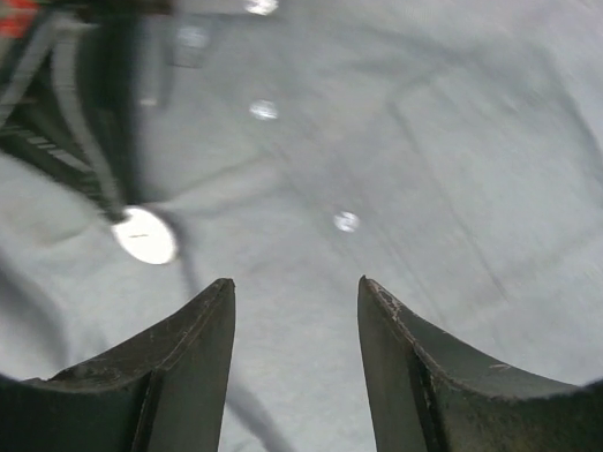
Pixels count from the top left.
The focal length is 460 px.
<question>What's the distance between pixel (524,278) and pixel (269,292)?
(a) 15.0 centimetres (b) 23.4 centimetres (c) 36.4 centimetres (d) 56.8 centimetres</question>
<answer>(a)</answer>
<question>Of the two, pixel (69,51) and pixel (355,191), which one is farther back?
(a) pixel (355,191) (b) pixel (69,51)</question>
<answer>(a)</answer>
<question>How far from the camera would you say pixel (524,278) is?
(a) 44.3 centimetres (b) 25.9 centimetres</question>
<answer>(b)</answer>
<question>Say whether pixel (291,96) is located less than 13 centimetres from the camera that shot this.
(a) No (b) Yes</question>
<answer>(a)</answer>
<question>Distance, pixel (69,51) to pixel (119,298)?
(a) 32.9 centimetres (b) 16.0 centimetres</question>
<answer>(b)</answer>
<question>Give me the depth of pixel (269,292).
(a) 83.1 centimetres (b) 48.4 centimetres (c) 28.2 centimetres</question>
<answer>(c)</answer>
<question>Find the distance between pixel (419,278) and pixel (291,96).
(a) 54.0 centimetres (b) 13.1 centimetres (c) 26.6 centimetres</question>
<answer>(b)</answer>
